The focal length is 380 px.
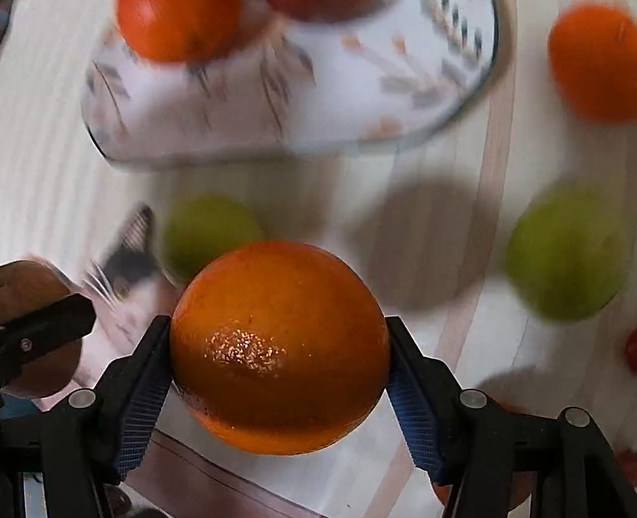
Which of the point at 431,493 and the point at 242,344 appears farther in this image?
the point at 431,493

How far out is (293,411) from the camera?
0.296 feet

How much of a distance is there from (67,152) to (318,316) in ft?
0.99

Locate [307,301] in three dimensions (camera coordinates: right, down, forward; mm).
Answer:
(-2, 10, 93)

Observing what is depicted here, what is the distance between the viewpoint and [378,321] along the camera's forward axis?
101 mm

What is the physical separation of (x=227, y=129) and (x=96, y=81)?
12.7cm

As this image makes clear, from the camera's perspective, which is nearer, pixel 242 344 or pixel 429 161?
pixel 242 344

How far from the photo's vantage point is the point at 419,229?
183 mm

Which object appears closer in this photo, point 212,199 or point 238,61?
point 212,199

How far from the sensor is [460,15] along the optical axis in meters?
0.16

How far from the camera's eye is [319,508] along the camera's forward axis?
19.6cm

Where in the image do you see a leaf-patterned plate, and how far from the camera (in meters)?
(341, 102), 0.188 meters

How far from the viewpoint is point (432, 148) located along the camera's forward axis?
18.1 cm

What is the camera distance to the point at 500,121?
0.17m

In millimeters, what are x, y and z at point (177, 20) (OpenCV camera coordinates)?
(-71, -123, 161)

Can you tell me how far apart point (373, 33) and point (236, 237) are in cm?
13.2

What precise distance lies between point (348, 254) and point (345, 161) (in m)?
0.05

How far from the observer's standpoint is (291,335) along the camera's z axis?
0.296ft

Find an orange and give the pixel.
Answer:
(603, 62)
